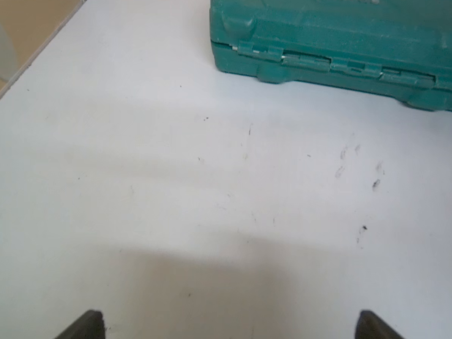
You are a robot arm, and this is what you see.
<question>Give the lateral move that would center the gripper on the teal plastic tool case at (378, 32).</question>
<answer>right 10.2 cm</answer>
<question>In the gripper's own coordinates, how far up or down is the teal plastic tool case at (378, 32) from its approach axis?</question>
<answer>up 9.4 cm</answer>
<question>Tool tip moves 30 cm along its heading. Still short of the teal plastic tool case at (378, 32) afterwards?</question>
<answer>nope</answer>
